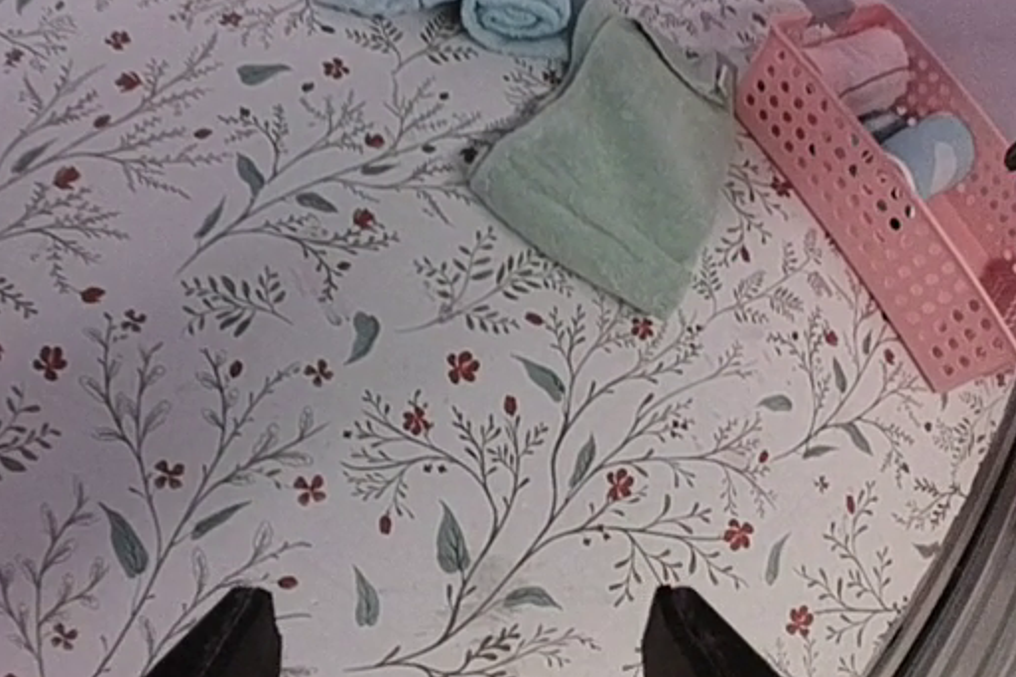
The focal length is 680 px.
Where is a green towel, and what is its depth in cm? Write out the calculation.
Pixel: (610, 181)
Edge pixels: (543, 107), (718, 204)
Size in the image = sqrt((718 - 543)**2 + (204 - 107)**2) = 200 px
True size ~ 12.0 cm
Distance = focal length * true size / size in the image = 680 * 12.0 / 200 = 40.8 cm
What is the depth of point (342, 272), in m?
0.331
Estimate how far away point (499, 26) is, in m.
0.419
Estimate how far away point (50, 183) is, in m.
0.313
